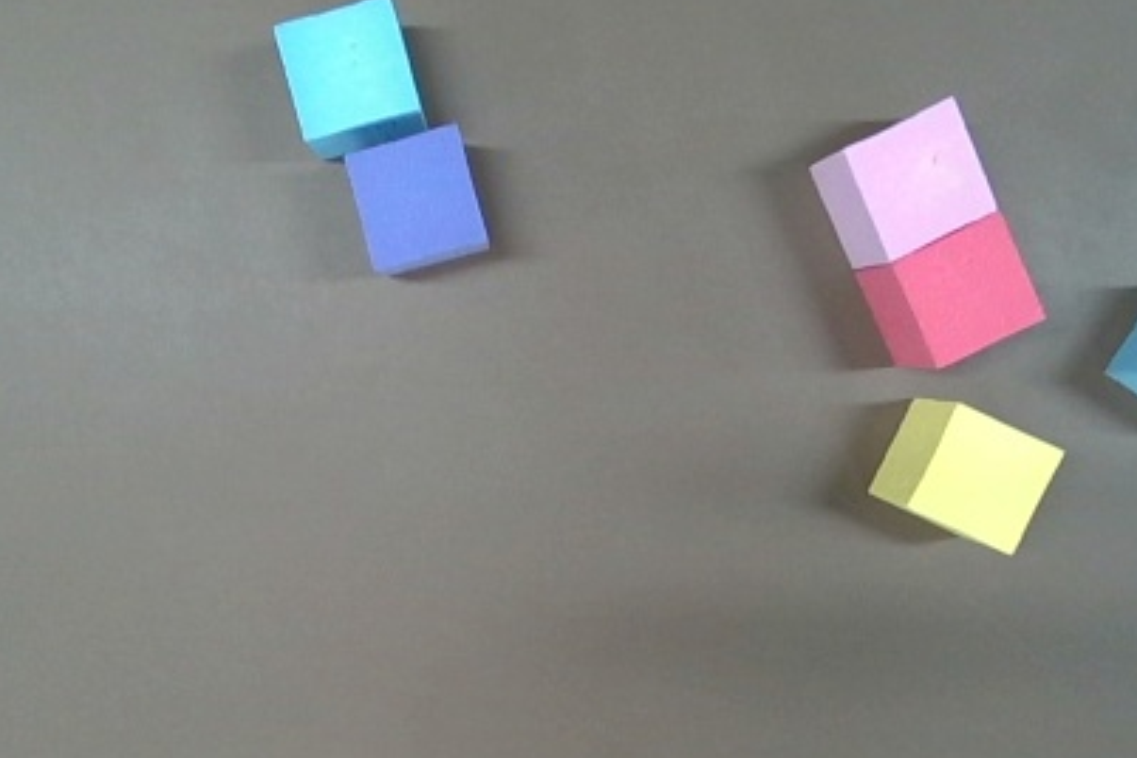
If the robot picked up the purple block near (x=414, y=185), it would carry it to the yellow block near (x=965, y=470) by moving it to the right in the frame.
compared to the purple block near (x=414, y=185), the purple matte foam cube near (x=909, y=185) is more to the right in this shot.
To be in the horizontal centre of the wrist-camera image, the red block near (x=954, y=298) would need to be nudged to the left.
